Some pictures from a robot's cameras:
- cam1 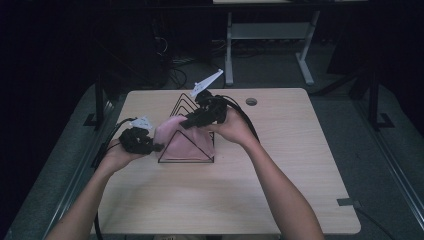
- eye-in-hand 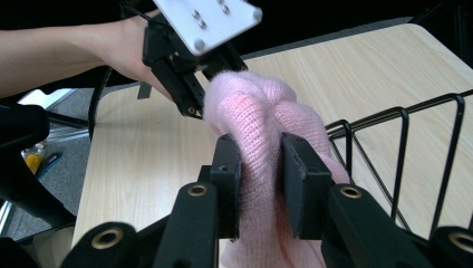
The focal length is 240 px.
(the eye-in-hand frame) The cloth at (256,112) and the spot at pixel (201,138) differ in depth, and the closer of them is the cloth at (256,112).
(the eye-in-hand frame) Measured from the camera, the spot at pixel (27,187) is 17.4 inches away.
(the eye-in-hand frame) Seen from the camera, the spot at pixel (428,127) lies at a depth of 12.7 inches.
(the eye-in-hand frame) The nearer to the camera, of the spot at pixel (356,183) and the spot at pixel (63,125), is the spot at pixel (356,183).
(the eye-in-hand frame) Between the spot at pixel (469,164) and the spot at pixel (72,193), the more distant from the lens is the spot at pixel (72,193).
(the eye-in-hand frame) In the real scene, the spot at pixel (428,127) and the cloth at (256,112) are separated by 13.2 inches, point to point.
